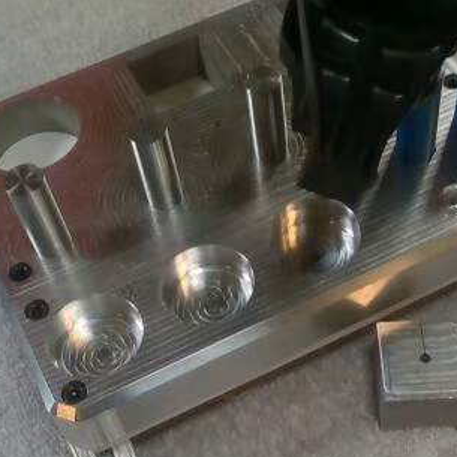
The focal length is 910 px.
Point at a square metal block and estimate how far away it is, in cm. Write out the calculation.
Position in the image: (423, 378)
Endpoints: (425, 323), (427, 425)
Span in the image = √((427 − 425)² + (425 − 323)²) = 102 px
Physical span ≈ 4.5 cm
Distance from the camera = focal length × physical span / span in the image = 910 × 4.5 / 102 = 40.1 cm
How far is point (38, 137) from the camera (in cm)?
46.8
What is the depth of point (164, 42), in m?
0.47
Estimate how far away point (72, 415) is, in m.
0.37
